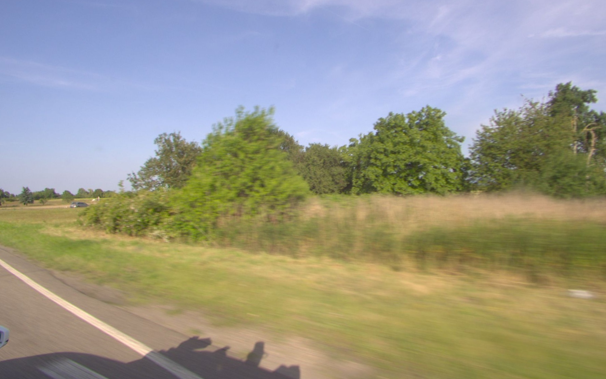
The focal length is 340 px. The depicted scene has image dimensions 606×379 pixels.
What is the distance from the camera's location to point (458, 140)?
3814 centimetres

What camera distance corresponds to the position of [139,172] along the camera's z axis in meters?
26.4

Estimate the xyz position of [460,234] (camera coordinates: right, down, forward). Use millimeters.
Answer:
(3331, 915, 7023)

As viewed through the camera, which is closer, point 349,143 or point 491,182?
point 491,182

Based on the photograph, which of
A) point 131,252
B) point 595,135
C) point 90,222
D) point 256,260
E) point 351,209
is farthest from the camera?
point 595,135

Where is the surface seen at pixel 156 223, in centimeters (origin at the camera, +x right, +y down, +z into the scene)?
(-619, 139, 1420)

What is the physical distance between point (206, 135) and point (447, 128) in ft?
106

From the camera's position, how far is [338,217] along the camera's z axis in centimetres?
1023

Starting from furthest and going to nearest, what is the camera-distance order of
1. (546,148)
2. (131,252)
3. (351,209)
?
(546,148)
(351,209)
(131,252)

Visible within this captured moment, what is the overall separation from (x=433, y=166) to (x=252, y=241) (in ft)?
95.3

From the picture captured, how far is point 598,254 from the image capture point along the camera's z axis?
208 inches

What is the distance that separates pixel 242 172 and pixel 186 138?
17.6 meters

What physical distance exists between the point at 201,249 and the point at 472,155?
112ft

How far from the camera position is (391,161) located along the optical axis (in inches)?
1357

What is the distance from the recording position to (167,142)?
1061 inches

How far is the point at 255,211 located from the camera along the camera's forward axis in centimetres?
1212

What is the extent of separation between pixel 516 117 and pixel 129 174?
3515 centimetres

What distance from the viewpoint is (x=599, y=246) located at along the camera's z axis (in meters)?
5.33

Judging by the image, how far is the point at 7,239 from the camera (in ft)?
43.5

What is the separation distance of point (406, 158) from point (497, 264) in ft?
99.2

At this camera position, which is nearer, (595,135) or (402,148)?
(402,148)

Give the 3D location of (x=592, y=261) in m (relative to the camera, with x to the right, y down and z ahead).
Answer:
(4.66, 1.11, 5.34)

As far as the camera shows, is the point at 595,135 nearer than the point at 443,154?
No
